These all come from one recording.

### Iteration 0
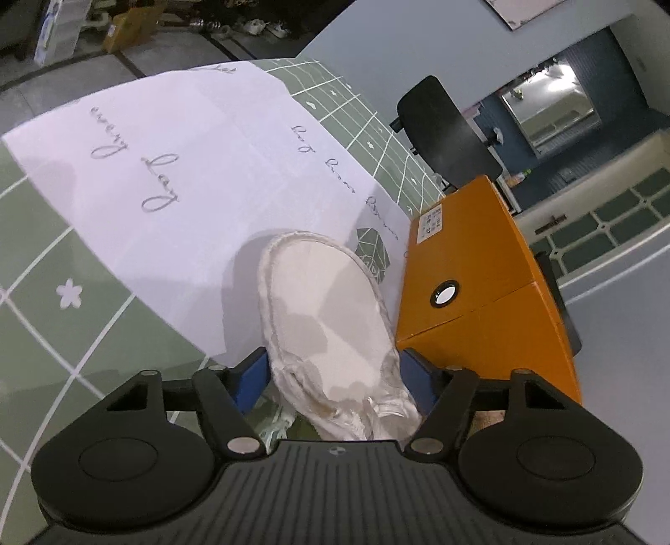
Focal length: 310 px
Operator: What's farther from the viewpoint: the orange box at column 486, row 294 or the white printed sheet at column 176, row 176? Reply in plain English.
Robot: I think the orange box.
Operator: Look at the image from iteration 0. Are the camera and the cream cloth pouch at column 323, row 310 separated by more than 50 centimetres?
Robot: Nope
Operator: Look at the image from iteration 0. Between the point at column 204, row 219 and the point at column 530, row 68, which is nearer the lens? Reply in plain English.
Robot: The point at column 204, row 219 is nearer.

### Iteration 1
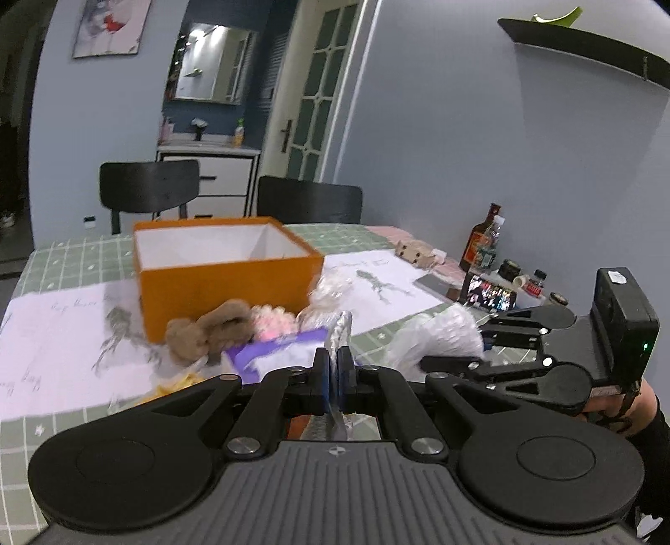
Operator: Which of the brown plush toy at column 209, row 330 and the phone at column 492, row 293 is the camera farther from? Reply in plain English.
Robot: The phone is more distant.
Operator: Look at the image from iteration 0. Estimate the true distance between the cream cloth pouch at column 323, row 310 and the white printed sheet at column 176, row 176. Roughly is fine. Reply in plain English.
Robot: Around 13 centimetres.
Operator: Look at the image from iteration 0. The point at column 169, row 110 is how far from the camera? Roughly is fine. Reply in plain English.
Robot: That's 18 centimetres.
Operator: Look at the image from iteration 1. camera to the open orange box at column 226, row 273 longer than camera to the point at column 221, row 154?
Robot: Nope
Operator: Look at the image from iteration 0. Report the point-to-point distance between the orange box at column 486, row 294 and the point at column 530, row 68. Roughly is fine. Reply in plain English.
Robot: The distance is about 186 centimetres.
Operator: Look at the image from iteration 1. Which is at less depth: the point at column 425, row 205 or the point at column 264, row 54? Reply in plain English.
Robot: That's the point at column 425, row 205.
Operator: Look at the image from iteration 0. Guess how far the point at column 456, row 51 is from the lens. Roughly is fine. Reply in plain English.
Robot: The depth is 131 centimetres.
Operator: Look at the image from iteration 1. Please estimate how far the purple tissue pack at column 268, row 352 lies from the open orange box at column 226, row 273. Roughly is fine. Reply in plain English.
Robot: approx 14 centimetres
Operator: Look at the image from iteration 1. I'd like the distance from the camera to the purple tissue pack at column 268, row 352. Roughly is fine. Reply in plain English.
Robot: Its depth is about 33 centimetres.
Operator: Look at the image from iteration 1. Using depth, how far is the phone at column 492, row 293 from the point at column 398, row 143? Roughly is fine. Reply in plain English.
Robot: The distance is about 78 centimetres.
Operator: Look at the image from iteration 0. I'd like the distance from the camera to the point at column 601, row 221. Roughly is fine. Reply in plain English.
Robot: Roughly 132 centimetres.
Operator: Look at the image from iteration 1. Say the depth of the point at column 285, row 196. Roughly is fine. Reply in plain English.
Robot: That's 104 centimetres.
